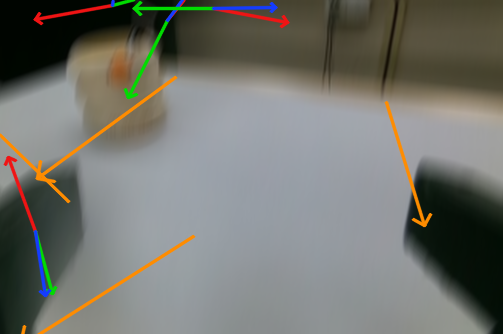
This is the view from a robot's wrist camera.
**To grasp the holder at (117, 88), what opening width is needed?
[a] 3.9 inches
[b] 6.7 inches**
a

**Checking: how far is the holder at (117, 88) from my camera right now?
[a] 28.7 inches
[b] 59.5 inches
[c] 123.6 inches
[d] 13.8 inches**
d

